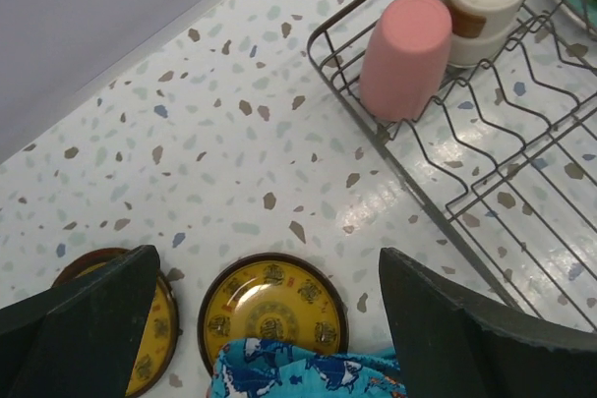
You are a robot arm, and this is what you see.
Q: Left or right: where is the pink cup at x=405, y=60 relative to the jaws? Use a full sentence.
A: Aligning the TCP with the pink cup at x=405, y=60 requires a shift to the right.
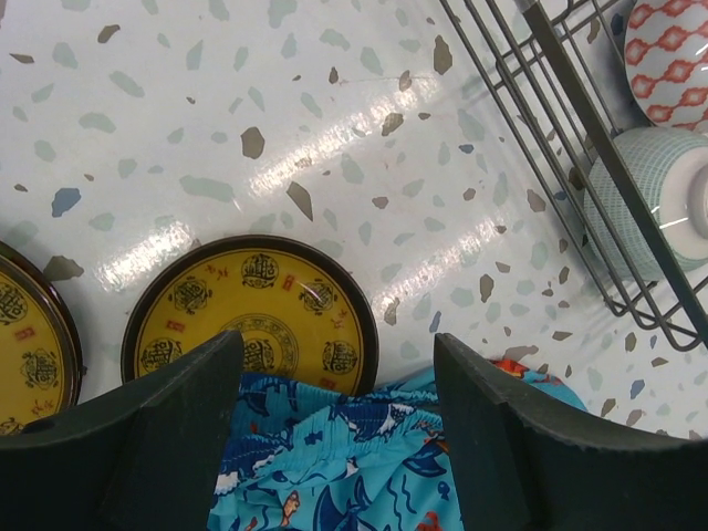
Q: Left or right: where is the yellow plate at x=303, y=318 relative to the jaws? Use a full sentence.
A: Aligning the TCP with the yellow plate at x=303, y=318 requires a shift to the left.
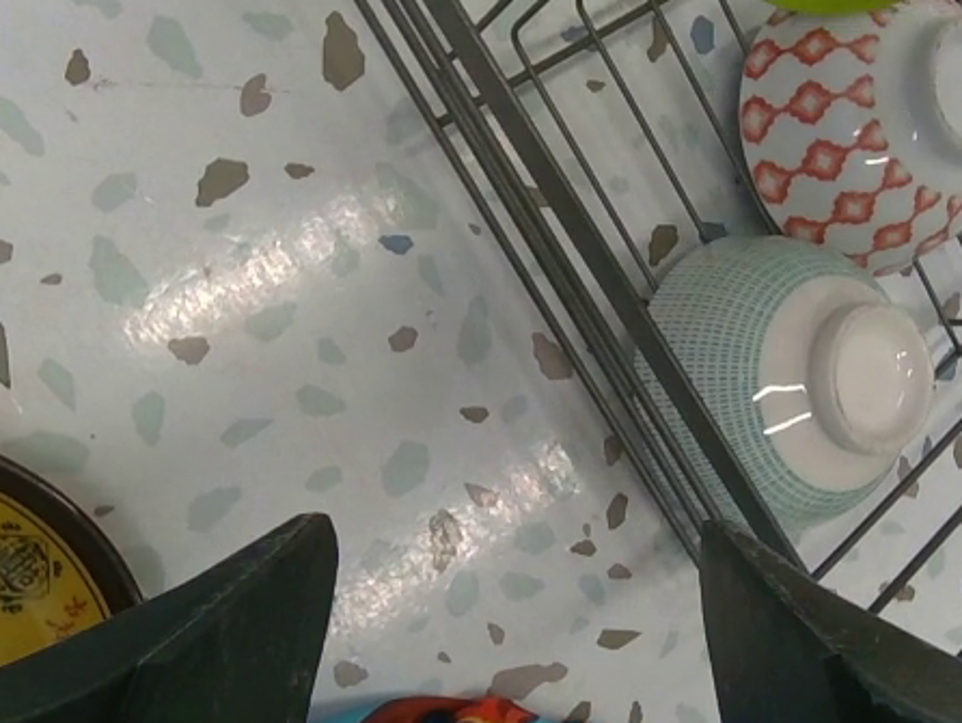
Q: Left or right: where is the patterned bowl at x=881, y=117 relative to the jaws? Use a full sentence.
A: Aligning the TCP with the patterned bowl at x=881, y=117 requires a shift to the right.
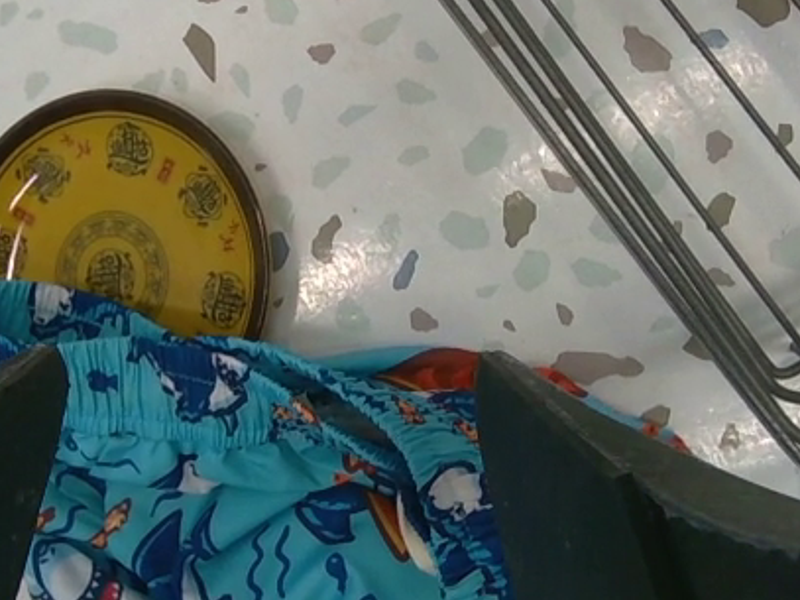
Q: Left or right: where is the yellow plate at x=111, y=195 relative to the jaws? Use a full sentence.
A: Aligning the TCP with the yellow plate at x=111, y=195 requires a shift to the left.
